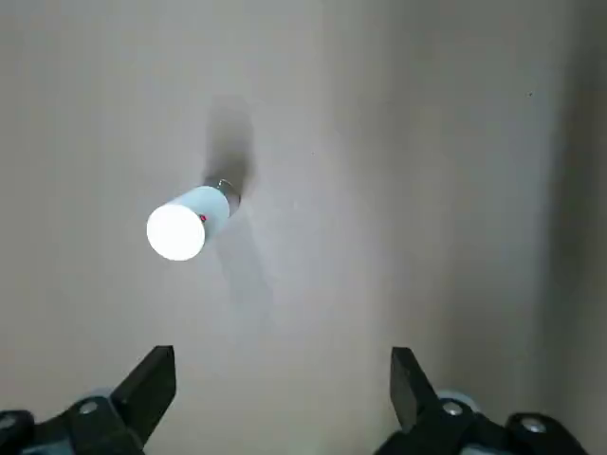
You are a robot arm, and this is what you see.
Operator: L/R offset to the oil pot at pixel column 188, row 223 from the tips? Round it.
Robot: Approximately 4 inches left.
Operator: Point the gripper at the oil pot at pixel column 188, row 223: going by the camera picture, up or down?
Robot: Up.
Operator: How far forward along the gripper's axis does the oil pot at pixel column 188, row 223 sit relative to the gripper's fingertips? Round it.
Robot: Roughly 8 inches ahead of the tips.
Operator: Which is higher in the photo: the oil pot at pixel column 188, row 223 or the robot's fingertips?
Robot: In the photo, the oil pot at pixel column 188, row 223 appears higher than the robot's fingertips.
